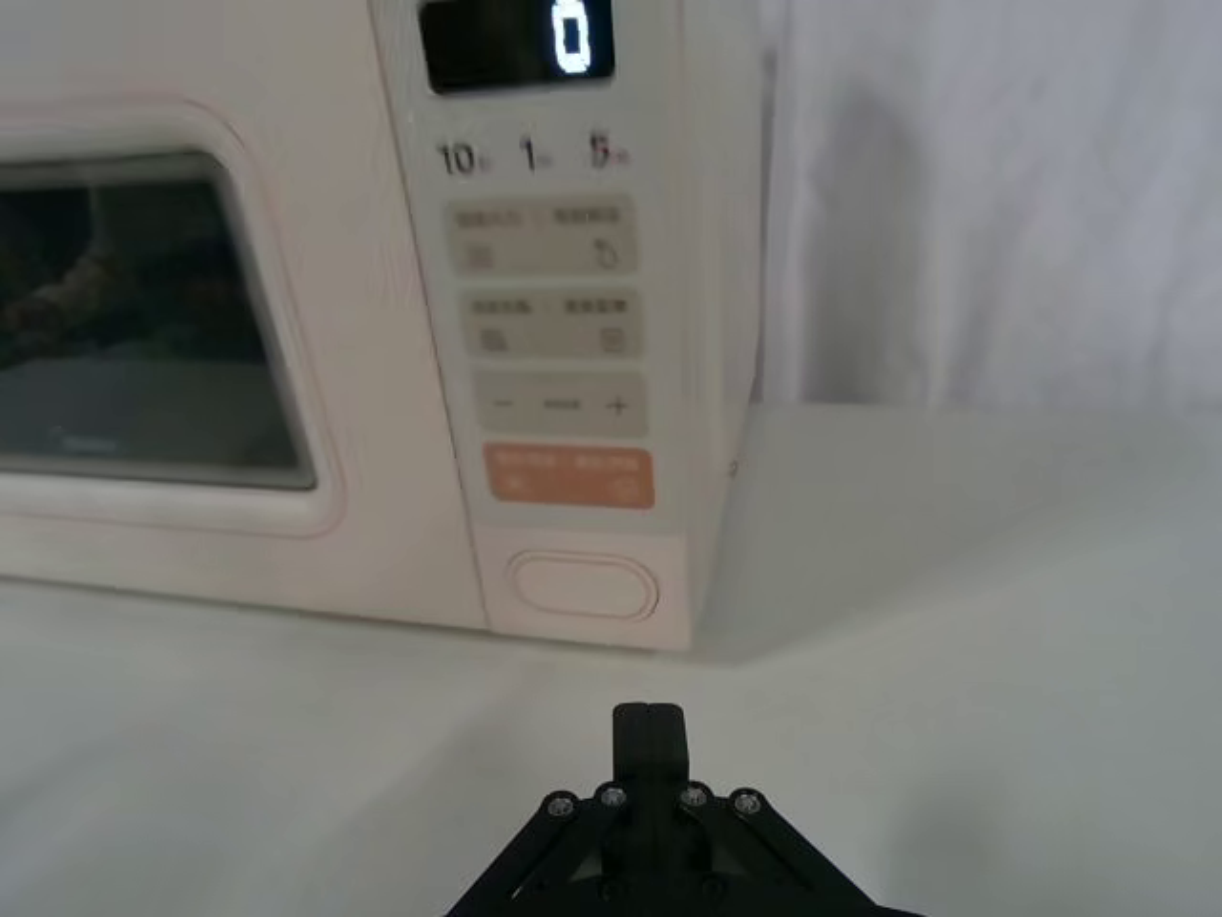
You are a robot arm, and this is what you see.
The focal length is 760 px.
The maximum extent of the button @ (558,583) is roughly 5.6 centimeters.
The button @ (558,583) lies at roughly 27.8 centimeters from the camera.
